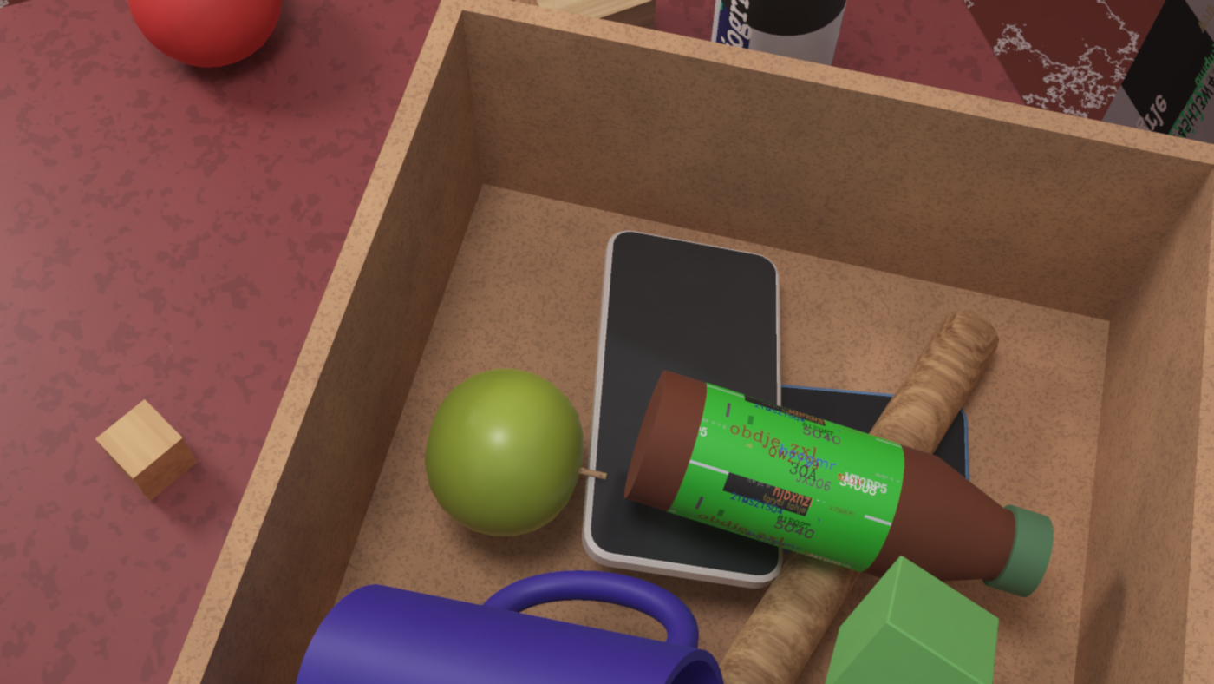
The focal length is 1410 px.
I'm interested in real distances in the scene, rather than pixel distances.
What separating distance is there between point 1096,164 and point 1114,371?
102 mm

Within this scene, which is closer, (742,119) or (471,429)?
(471,429)

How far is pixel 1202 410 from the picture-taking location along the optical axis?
1.516ft

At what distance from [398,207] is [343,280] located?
0.144 ft

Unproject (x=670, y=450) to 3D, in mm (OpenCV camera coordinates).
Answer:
(21, 36, 470)

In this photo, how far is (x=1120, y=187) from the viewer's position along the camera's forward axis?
1.743ft

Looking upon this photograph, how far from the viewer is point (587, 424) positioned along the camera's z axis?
0.586 meters

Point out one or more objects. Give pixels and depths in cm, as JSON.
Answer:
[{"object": "cube", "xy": [146, 450], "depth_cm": 55.5}, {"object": "bottle", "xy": [826, 489], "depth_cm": 47.3}]

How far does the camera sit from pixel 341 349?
48.2cm

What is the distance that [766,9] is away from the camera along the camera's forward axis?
1.820ft

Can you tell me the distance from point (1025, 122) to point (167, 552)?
368mm

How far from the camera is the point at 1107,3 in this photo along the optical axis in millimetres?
1579

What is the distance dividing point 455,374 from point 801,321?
0.150 m

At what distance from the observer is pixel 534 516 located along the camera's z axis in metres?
0.506

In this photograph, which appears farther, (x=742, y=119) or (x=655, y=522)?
(x=742, y=119)

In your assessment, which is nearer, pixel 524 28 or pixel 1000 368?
pixel 524 28

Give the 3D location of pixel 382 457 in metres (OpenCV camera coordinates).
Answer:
(-0.091, 0.047, 0.572)

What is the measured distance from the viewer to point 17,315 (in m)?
0.610
